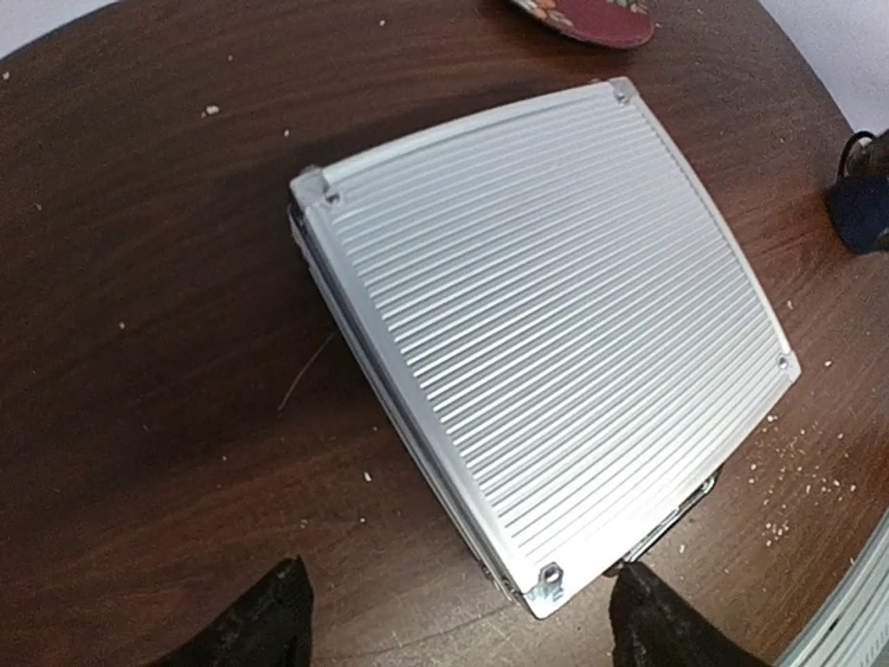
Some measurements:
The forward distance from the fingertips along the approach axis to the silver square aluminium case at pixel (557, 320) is 11.3 centimeters.
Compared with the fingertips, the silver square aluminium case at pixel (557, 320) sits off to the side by 3.9 centimeters to the right.
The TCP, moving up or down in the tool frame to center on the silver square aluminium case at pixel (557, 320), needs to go 2.0 centimeters up.
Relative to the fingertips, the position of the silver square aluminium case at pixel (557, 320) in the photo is higher.
